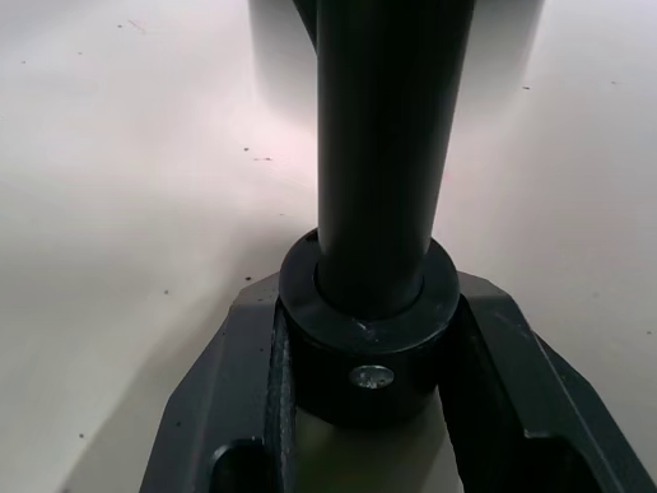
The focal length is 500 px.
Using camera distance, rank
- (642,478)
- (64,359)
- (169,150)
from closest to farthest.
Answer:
(642,478) → (64,359) → (169,150)

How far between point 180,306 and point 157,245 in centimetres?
1.7

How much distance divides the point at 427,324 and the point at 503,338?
0.41 inches

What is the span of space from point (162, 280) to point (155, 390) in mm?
24

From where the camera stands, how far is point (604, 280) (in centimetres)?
11.3

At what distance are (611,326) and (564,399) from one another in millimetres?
52

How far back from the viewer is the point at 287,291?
0.077 meters

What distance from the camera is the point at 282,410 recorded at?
63 millimetres

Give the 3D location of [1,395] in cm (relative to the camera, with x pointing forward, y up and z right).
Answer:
(9.0, -2.7, -6.0)

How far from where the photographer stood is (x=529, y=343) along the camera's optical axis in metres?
0.069

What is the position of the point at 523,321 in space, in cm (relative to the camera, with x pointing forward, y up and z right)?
(7.2, -1.1, 2.8)

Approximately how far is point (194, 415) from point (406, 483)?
1.65 inches

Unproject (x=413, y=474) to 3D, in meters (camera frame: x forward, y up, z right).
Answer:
(0.085, -0.038, 0.014)

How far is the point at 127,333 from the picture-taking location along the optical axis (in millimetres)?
98

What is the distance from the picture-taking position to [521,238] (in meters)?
0.118

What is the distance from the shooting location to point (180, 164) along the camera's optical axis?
126mm

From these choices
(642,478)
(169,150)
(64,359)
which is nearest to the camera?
(642,478)

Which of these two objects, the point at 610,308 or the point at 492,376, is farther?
the point at 610,308

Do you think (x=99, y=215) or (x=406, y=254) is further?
(x=99, y=215)

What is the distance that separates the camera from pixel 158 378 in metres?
0.093

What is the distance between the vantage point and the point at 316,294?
7.7cm

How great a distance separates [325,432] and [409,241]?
40mm

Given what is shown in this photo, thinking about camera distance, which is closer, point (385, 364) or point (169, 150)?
point (385, 364)
